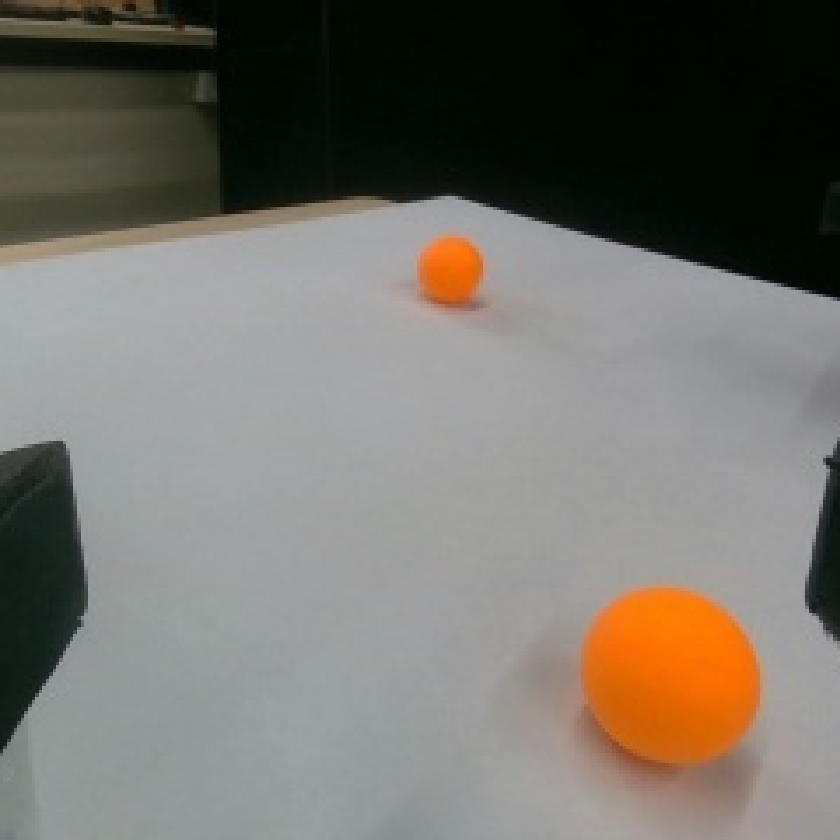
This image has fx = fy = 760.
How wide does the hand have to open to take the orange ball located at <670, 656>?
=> ~38 millimetres.
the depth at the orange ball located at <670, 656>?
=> ~169 millimetres.
